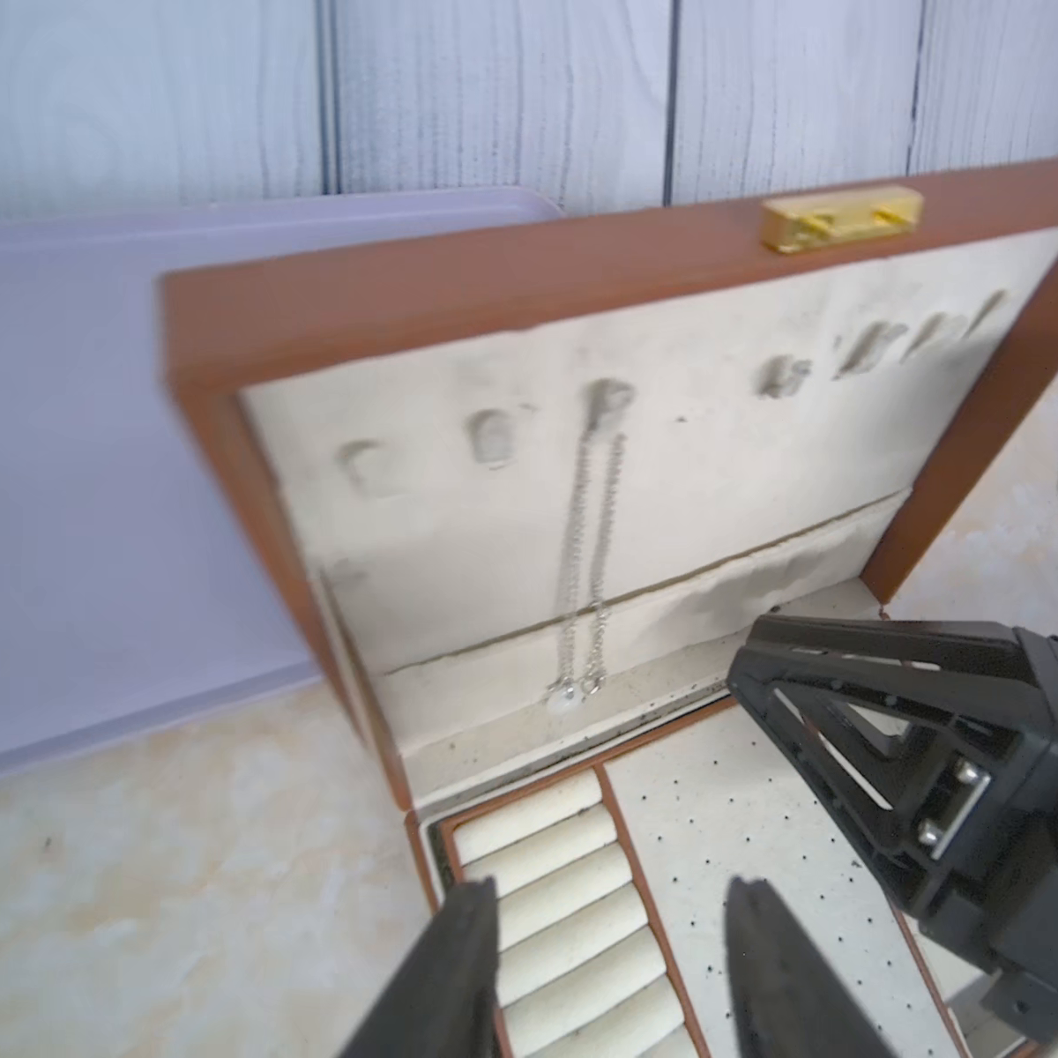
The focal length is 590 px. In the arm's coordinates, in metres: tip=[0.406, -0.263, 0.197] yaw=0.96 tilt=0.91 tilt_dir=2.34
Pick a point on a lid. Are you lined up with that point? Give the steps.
Lid: pixel (412, 406)
Where the gripper would land if lowered straight down: (512, 869)
Gap right in the image ≈ -0.036 m
Gap up in the image ≈ 0.078 m
Image right, in the arm's axes = (cos(yaw), sin(yaw)) = (cos(0.96), sin(0.96)) = (0.574, 0.819)
Image up, in the arm's axes = (-sin(yaw), cos(yaw)) = (-0.819, 0.574)
Move = gap right × image right + gap up × image up = -0.036 × (0.574, 0.819) + 0.078 × (-0.819, 0.574) = (-0.085, 0.015) m
Target = tip + move = (0.406, -0.263) + (-0.085, 0.015) = (0.321, -0.248) m
Length of the move = √((-0.085)² + 0.015²) = 0.086 m
Lined up (within 0.02 m)? 0.086 ≥ 0.02, so no
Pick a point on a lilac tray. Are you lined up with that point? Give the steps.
Lilac tray: pixel (36, 604)
Where the gripper would land if lowered straight down: (512, 869)
Gap right in the image ≈ -0.198 m
Gap up in the image ≈ 0.095 m
Image right, in the arm's axes = (cos(yaw), sin(yaw)) = (cos(0.96), sin(0.96)) = (0.574, 0.819)
Image up, in the arm's axes = (-sin(yaw), cos(yaw)) = (-0.819, 0.574)
Move = gap right × image right + gap up × image up = -0.198 × (0.574, 0.819) + 0.095 × (-0.819, 0.574) = (-0.191, -0.108) m
Target = tip + move = (0.406, -0.263) + (-0.191, -0.108) = (0.215, -0.371) m
Length of the move = √((-0.191)² + (-0.108)²) = 0.219 m
Lined up (within 0.02 m)? 0.219 ≥ 0.02, so no
